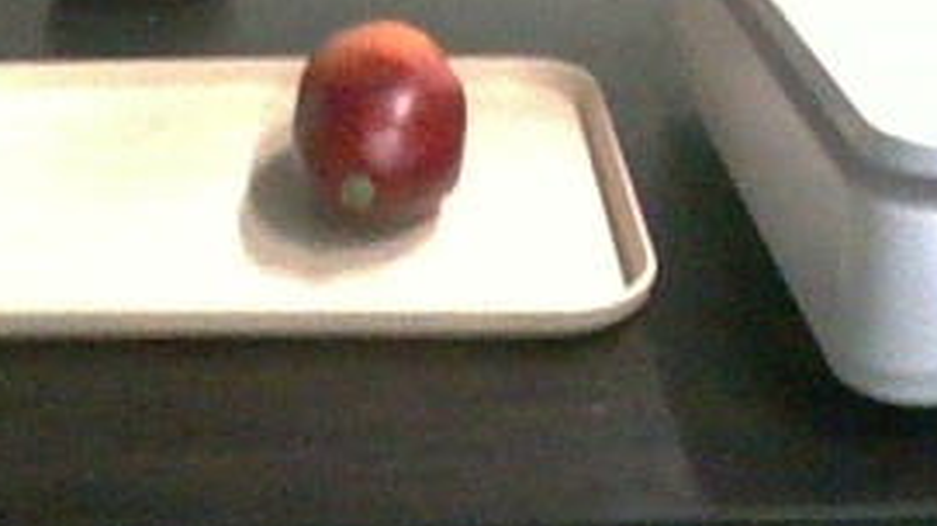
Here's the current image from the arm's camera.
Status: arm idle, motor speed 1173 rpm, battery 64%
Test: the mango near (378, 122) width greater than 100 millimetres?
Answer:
no
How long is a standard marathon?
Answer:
A standard marathon is about 42.2 kilometres long.
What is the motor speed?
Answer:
The motor speed is 1173 rpm.
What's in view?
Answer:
A red fruit, a beige tray and part of a white container are on a dark surface.
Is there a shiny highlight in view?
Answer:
Yes, there is.
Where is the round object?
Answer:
On the beige tray.
